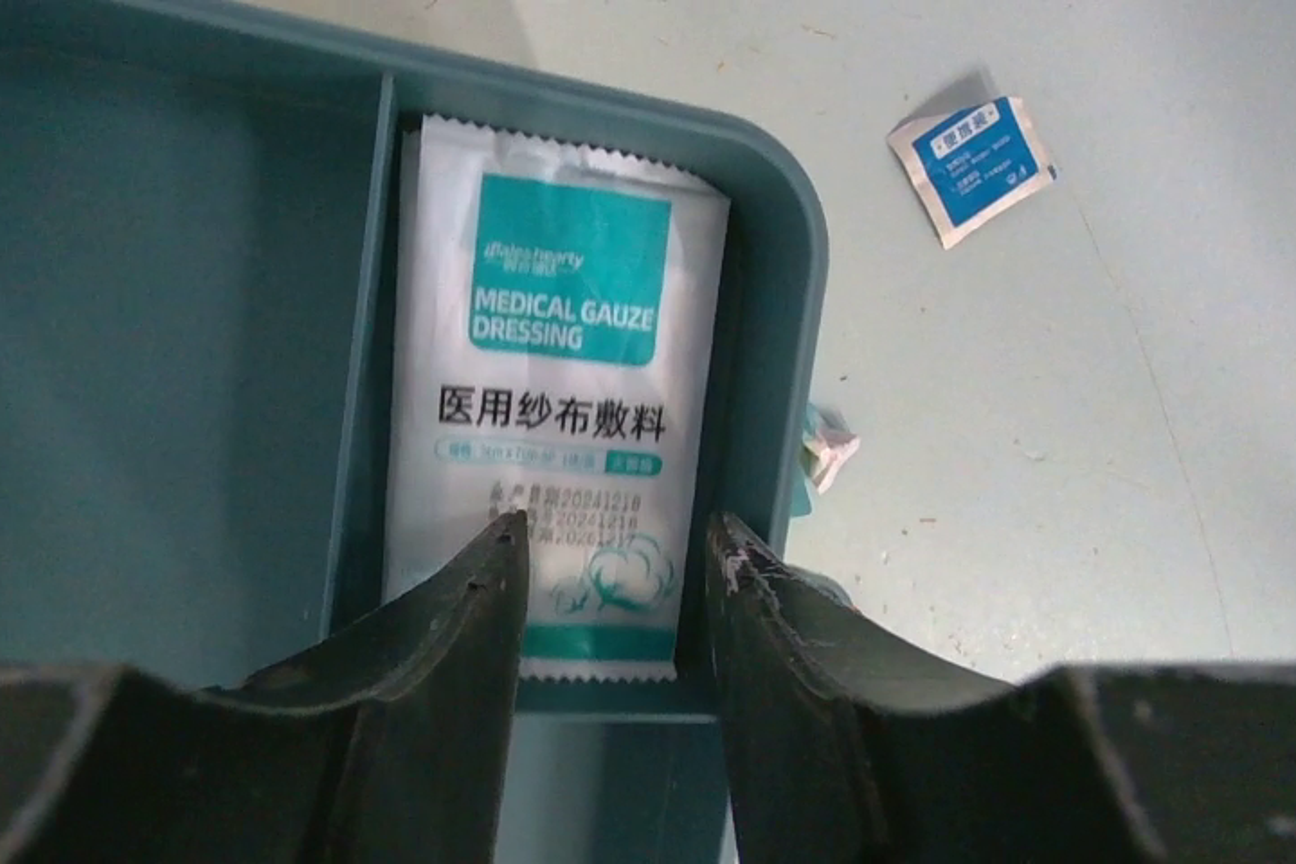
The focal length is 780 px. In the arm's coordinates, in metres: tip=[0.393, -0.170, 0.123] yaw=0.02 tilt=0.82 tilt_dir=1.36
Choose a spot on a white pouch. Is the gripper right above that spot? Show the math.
White pouch: at (562, 234)
Spot straight below the gripper: (610, 528)
Offset right in the image ~ -0.010 m
Offset up in the image ~ 0.056 m
Image right, in the arm's axes = (cos(yaw), sin(yaw)) = (cos(0.02), sin(0.02)) = (1.000, 0.020)
Image up, in the arm's axes = (-sin(yaw), cos(yaw)) = (-0.020, 1.000)
Move = offset right * image right + offset up * image up = -0.010 * (1.000, 0.020) + 0.056 * (-0.020, 1.000) = (-0.011, 0.056) m
New position = tip + move = (0.393, -0.170) + (-0.011, 0.056) = (0.382, -0.114) m
Length of the move = sqrt((-0.011)**2 + 0.056**2) = 0.057 m
Lined up (within 0.02 m)? 0.057 >= 0.02, so no
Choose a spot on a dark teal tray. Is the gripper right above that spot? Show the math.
Dark teal tray: at (126, 153)
Spot straight below the gripper: (610, 528)
Offset right in the image ~ -0.083 m
Offset up in the image ~ 0.068 m
Image right, in the arm's axes = (cos(yaw), sin(yaw)) = (cos(0.02), sin(0.02)) = (1.000, 0.020)
Image up, in the arm's axes = (-sin(yaw), cos(yaw)) = (-0.020, 1.000)
Move = offset right * image right + offset up * image up = -0.083 * (1.000, 0.020) + 0.068 * (-0.020, 1.000) = (-0.084, 0.066) m
New position = tip + move = (0.393, -0.170) + (-0.084, 0.066) = (0.309, -0.104) m
Length of the move = sqrt((-0.084)**2 + 0.066**2) = 0.107 m
Lined up (within 0.02 m)? 0.107 >= 0.02, so no
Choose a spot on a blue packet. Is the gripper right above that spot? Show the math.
Blue packet: at (974, 157)
Spot straight below the gripper: (610, 528)
Offset right in the image ~ 0.159 m
Offset up in the image ~ 0.108 m
Image right, in the arm's axes = (cos(yaw), sin(yaw)) = (cos(0.02), sin(0.02)) = (1.000, 0.020)
Image up, in the arm's axes = (-sin(yaw), cos(yaw)) = (-0.020, 1.000)
Move = offset right * image right + offset up * image up = 0.159 * (1.000, 0.020) + 0.108 * (-0.020, 1.000) = (0.157, 0.111) m
New position = tip + move = (0.393, -0.170) + (0.157, 0.111) = (0.550, -0.059) m
Length of the move = sqrt(0.157**2 + 0.111**2) = 0.192 m
Lined up (within 0.02 m)? 0.192 >= 0.02, so no
